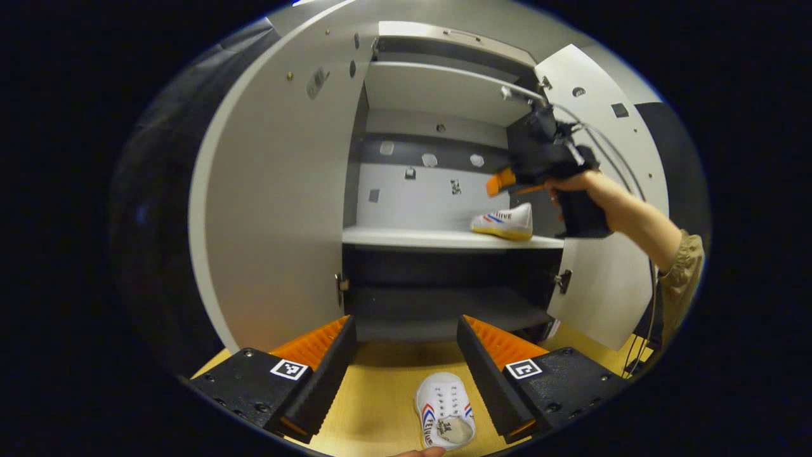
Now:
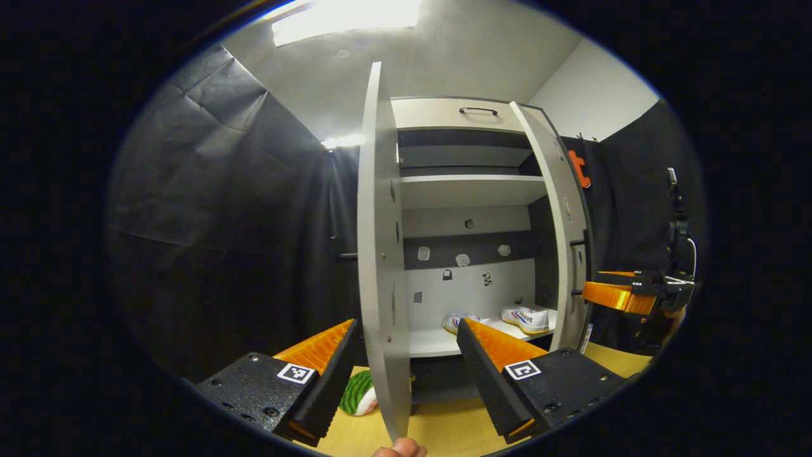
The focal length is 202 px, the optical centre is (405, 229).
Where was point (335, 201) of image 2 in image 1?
hidden
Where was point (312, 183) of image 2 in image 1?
hidden
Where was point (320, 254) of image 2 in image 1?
hidden
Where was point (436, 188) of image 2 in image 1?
[408, 76]
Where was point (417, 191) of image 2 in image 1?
[389, 79]
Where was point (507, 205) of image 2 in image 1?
[485, 122]
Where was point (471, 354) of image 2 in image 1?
on the gripper
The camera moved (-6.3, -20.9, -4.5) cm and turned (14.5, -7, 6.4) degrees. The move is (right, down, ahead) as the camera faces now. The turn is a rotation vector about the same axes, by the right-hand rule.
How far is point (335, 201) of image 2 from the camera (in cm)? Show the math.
Same point in image 1: hidden, so can't triangulate
Estimated depth ≈ 98.9 cm
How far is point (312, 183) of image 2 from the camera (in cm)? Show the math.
Same point in image 1: hidden, so can't triangulate
Estimated depth ≈ 84.9 cm
